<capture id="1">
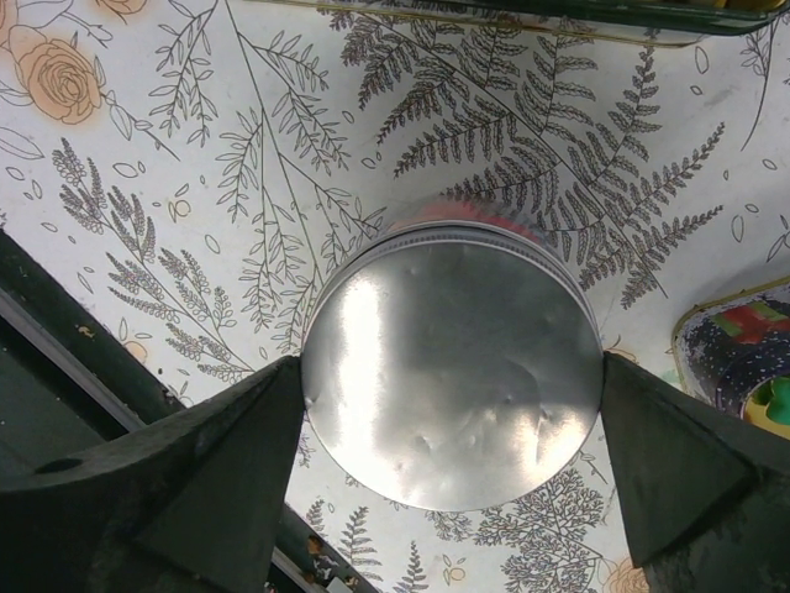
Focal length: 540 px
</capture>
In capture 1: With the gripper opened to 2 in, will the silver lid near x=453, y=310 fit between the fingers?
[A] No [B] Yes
A
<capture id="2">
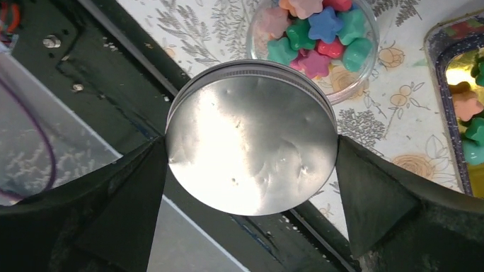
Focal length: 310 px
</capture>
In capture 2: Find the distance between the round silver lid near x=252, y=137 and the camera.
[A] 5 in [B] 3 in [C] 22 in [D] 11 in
A
